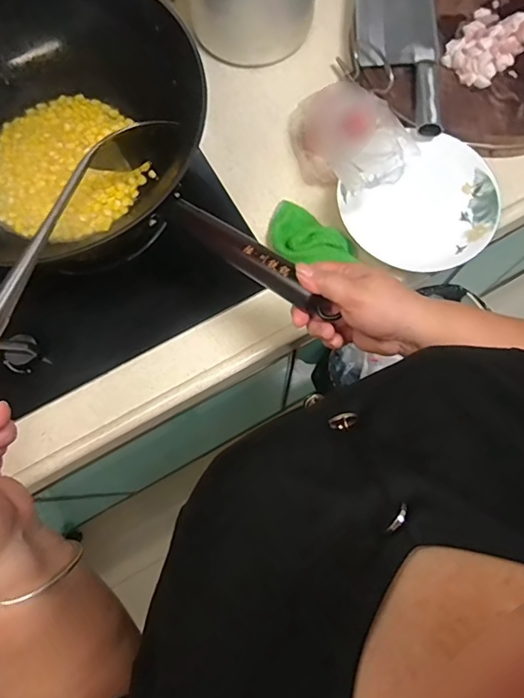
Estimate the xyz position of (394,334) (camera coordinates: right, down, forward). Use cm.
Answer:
(11.0, -1.2, 39.7)

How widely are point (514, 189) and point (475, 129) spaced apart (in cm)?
10.6

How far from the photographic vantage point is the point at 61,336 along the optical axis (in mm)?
606

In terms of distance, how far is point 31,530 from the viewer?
1.023 feet

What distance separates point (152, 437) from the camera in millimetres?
1285

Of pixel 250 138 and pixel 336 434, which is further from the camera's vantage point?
pixel 250 138

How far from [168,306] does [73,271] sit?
12.3 centimetres

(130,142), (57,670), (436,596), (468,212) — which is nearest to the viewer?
(436,596)

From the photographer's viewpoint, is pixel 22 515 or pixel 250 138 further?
pixel 250 138

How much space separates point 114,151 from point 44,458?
0.37 meters

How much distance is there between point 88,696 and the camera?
305 mm

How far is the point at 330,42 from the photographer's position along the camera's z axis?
0.74m

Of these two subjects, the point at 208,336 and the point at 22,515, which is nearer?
the point at 22,515

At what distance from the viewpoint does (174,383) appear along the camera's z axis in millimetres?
583

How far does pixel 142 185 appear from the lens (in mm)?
574

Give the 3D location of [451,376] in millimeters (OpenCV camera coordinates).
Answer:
(115, 17, 291)

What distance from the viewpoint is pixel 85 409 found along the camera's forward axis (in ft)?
1.91

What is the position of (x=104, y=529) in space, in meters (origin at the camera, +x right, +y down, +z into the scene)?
(-0.425, 0.488, 1.299)

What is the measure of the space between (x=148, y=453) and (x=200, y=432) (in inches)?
5.99

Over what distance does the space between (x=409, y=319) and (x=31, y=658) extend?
0.35 metres

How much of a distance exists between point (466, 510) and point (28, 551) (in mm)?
256

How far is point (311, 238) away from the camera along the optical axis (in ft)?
1.96

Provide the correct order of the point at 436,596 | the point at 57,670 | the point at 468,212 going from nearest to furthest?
the point at 436,596
the point at 57,670
the point at 468,212
